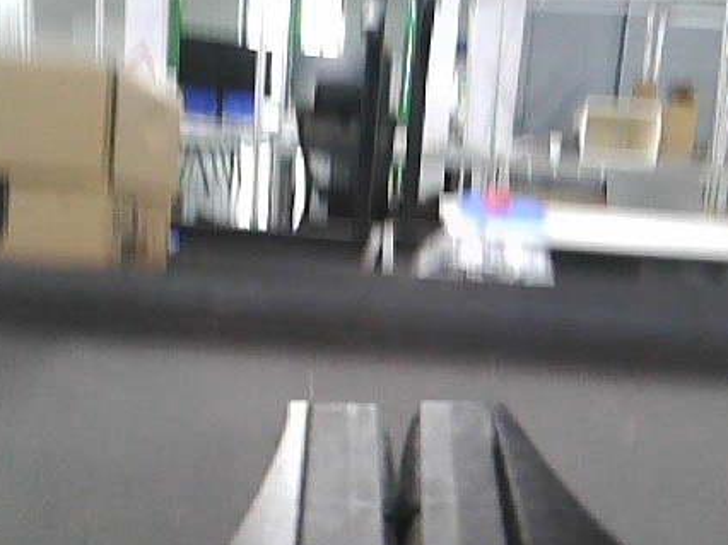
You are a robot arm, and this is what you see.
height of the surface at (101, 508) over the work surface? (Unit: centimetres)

0.0 centimeters

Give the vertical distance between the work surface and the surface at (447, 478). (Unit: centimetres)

25.5 centimeters

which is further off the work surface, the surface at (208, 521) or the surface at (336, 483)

the surface at (336, 483)

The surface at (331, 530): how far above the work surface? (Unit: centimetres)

25.3 centimeters

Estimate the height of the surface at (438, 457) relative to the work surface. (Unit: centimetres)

25.6 centimeters

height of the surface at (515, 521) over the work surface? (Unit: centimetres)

25.5 centimeters

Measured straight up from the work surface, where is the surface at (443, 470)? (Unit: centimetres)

25.6 centimeters

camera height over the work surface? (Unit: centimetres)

29.8 centimeters

